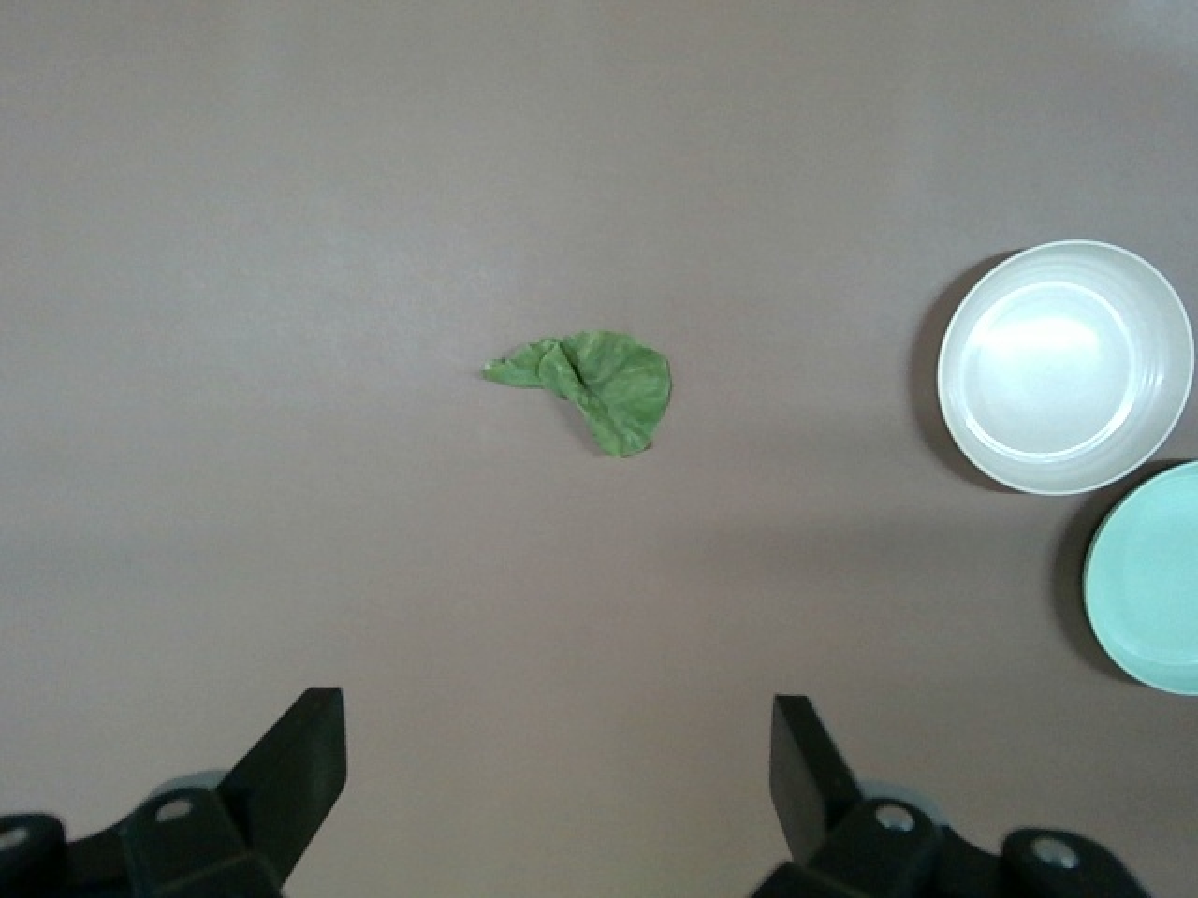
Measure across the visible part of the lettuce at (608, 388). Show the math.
Real size ≈ 12.1 cm
Edge pixels: (533, 342), (661, 420)
Apparent size = sqrt((661 - 533)^2 + (420 - 342)^2) = 150 px
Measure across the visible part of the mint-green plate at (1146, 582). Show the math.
Real size ≈ 16.6 cm
Edge pixels: (1139, 485), (1139, 681)
Apparent size = 681 - 485 = 196 px
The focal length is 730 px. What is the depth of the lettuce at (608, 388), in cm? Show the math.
Distance = focal length * real size / apparent size = 730 * 12.1 / 150 = 58.9 cm
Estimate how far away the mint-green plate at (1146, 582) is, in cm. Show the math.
Distance = focal length * real size / apparent size = 730 * 16.6 / 196 = 61.8 cm
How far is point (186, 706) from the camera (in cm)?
63.4
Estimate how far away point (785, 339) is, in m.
0.587
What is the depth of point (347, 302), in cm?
58.8
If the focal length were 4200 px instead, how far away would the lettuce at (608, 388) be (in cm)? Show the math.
Distance = focal length * real size / apparent size = 4200 * 12.1 / 150 = 338.8 cm
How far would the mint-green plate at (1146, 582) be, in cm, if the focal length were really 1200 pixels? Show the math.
Distance = focal length * real size / apparent size = 1200 * 16.6 / 196 = 101.6 cm
